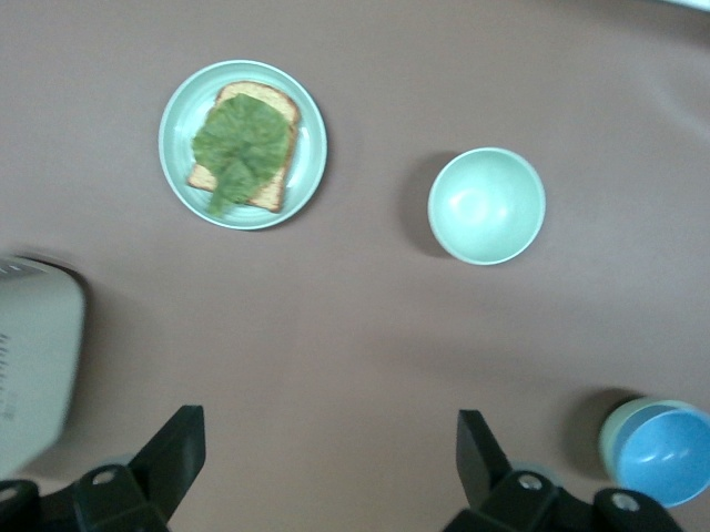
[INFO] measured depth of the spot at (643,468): 57.0 centimeters
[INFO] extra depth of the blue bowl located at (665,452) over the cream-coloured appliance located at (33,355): 11.1 centimeters
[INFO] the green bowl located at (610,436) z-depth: 55.4 centimeters
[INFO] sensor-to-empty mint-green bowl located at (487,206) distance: 54.4 centimeters
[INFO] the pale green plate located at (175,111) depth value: 51.5 centimeters
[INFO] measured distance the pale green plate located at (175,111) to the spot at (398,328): 38.7 centimeters
